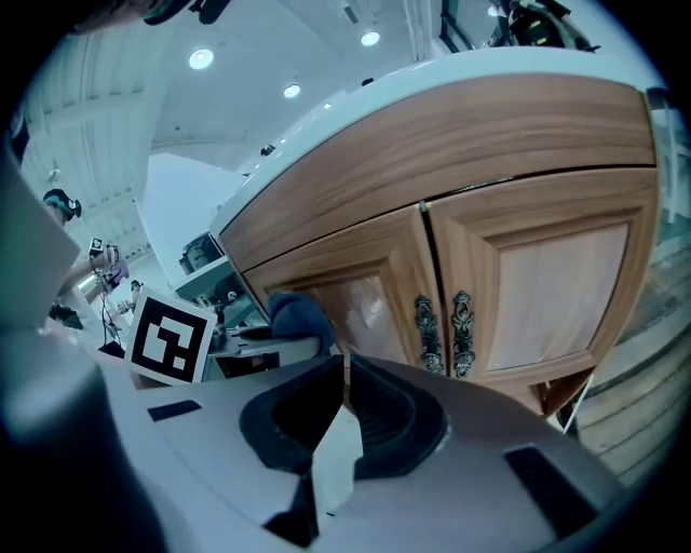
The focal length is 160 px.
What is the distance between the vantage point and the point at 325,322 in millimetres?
205

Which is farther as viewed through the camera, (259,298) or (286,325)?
(259,298)

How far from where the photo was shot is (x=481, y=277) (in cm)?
11.1

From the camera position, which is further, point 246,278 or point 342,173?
point 246,278

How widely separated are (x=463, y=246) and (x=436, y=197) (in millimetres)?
42

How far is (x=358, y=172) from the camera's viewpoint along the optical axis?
0.110m

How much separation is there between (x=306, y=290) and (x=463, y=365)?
0.221m

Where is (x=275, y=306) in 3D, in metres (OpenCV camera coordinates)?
(-0.091, 0.039, 0.199)

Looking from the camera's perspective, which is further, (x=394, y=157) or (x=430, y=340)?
(x=430, y=340)

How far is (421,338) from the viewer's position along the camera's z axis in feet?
0.539

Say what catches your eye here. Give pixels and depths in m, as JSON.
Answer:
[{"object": "cloth", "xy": [300, 317], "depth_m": 0.190}]

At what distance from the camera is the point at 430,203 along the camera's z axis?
0.335 ft

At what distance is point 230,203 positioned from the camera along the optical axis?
0.583 feet

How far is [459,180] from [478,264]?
0.212 feet

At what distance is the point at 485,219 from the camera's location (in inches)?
3.57

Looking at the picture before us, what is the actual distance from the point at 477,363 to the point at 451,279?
0.132 m

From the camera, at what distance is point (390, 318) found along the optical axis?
179mm

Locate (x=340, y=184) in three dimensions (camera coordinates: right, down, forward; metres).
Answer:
(-0.005, -0.073, 0.120)
